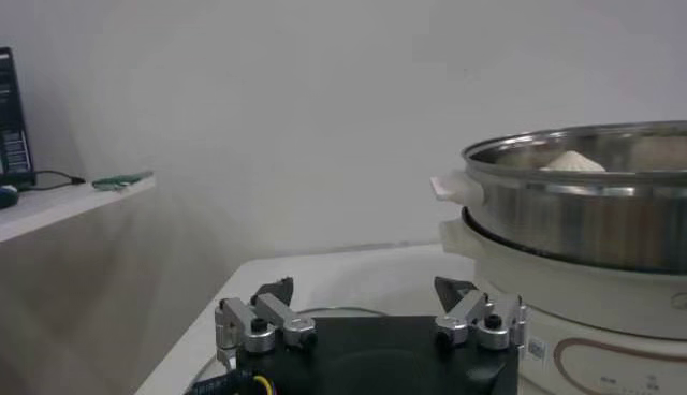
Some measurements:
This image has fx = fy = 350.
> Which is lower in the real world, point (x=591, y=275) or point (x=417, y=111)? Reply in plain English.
The one that's lower is point (x=591, y=275).
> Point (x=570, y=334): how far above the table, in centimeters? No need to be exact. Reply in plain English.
Relative to the table, the height of point (x=570, y=334) is 8 centimeters.
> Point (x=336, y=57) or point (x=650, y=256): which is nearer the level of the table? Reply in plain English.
The one that's lower is point (x=650, y=256).
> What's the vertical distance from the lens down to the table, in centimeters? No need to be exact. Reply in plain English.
The lens's height over the table is 30 centimeters.
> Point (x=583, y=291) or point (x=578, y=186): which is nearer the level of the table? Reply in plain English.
Of point (x=583, y=291) and point (x=578, y=186), point (x=583, y=291) is lower.
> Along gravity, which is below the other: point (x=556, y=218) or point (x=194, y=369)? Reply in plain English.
The one that's lower is point (x=194, y=369).
